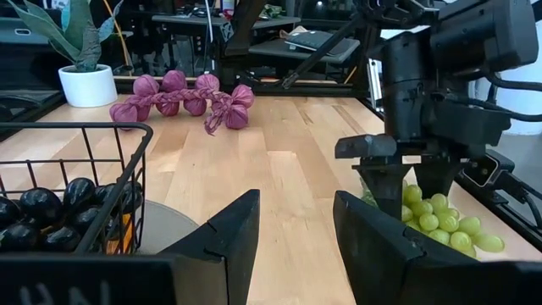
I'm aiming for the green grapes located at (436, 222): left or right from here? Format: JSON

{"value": "right"}

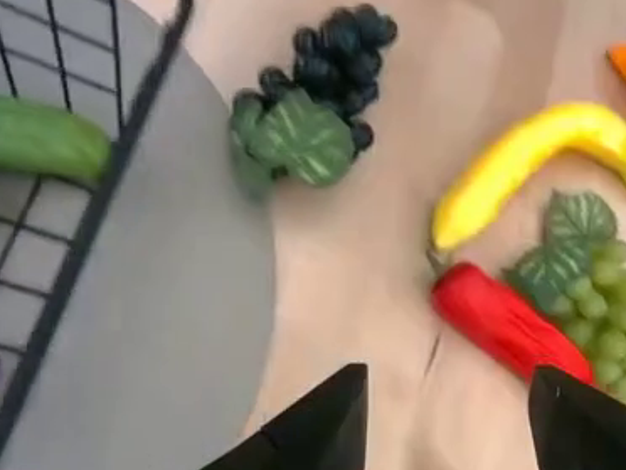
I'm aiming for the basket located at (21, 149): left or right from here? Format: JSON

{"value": "left"}

